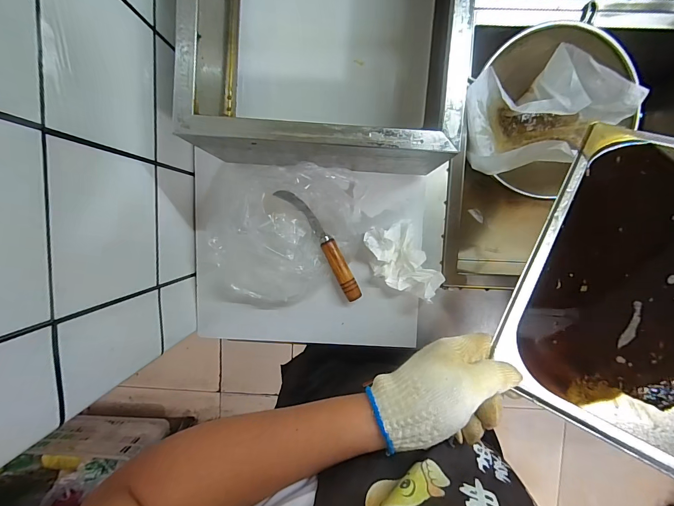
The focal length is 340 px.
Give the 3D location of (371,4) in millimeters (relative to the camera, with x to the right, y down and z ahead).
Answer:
(50, -361, 492)

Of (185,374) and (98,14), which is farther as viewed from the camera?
(185,374)

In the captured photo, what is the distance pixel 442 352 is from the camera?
0.305 meters

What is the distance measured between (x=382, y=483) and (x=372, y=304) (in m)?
0.268

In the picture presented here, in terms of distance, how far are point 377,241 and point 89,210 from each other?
34.3 centimetres

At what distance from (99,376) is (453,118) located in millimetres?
438

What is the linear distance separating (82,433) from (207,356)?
907 mm

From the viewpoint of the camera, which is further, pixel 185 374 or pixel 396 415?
pixel 185 374

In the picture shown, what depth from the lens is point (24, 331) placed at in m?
0.258

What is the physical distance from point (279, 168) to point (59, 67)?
0.229 meters

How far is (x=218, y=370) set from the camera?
1.867 metres

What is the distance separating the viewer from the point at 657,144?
1.268 feet

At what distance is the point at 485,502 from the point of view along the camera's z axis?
0.258 m

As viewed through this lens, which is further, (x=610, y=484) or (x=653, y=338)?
(x=610, y=484)

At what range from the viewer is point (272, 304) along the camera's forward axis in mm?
517

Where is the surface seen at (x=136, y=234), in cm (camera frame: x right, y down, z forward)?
(-24.0, -2.2, 40.4)

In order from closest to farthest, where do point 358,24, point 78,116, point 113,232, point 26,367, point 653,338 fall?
1. point 26,367
2. point 78,116
3. point 113,232
4. point 653,338
5. point 358,24

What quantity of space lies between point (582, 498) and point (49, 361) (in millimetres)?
2382

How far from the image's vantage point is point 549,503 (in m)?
1.712

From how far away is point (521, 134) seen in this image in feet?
1.914

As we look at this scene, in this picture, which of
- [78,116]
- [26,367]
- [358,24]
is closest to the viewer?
[26,367]

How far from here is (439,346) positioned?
313 mm

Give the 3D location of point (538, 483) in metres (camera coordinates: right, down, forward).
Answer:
(1.012, 1.155, 1.693)
